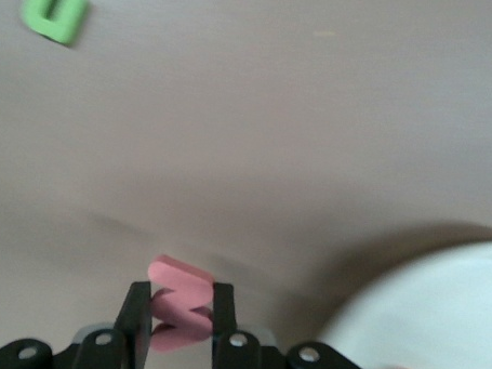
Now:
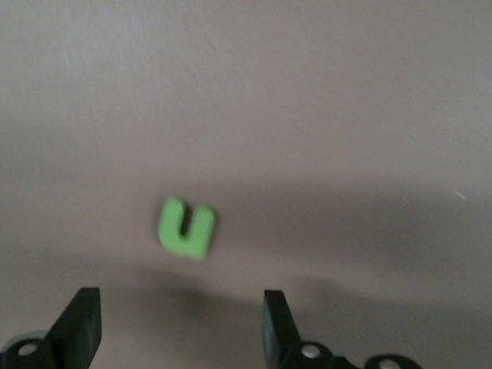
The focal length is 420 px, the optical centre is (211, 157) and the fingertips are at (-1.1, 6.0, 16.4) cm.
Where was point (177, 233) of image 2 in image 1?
[42, 15]
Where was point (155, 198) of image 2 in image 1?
out of view
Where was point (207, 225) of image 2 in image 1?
[75, 11]
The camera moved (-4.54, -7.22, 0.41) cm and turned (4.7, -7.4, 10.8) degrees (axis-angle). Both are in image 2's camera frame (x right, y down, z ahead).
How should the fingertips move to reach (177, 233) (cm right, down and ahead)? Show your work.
Same point in image 1: (42, 15)
Lens distortion: small
Corrected for the turn = (42, 15) rotated by (-4.7, 7.4, -10.8) degrees = (86, 84)
Parallax in y = 84 - 233 = -149 px
Pixels from centre = 84 - 157 = -73 px
Depth = (focal length * move down - pixels from centre * move ahead) / parallax = (420 * (-7.22) - (-73) * 0.41) / (-149) = (-3032.4 - (-29.93)) / (-149) = -3002.47 / (-149) = 20.2 cm
Right of the camera = (x - centre x) * depth / focal length = (177 - 211) * 20.2 / 420 = -1.6 cm
Down from the camera = (y - centre y) * depth / focal length = (233 - 157) * 20.2 / 420 = 3.7 cm
From the fingertips = (right, down, depth) - fingertips = (-1.6, 3.7, 20.2) - (-1.1, 6.0, 16.4) = (-0.5, -2.3, 3.8) cm
Between the fingers? no
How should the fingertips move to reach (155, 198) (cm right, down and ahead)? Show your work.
Same point in image 1: out of view, so can't triangulate
Depth by eye ~ 20.4 cm
Right of the camera = (x - centre x) * depth / focal length = (155 - 211) * 20.4 / 420 = -2.7 cm
Down from the camera = (y - centre y) * depth / focal length = (198 - 157) * 20.4 / 420 = 2.0 cm
From the fingertips = (right, down, depth) - fingertips = (-2.7, 2.0, 20.4) - (-1.1, 6.0, 16.4) = (-1.6, -4.0, 4.0) cm
Between the fingers? no
